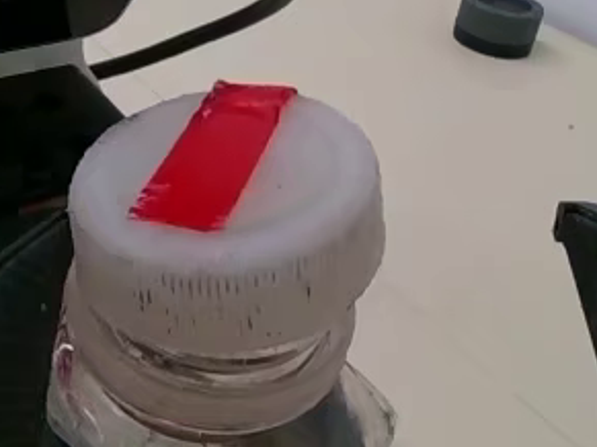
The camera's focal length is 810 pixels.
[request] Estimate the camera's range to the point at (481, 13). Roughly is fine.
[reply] About 26 in
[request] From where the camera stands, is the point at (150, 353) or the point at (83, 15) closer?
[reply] The point at (150, 353)
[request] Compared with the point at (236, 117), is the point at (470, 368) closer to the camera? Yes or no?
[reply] No
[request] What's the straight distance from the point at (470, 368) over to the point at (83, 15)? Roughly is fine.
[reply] About 10 in
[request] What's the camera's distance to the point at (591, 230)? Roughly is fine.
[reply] About 4 in
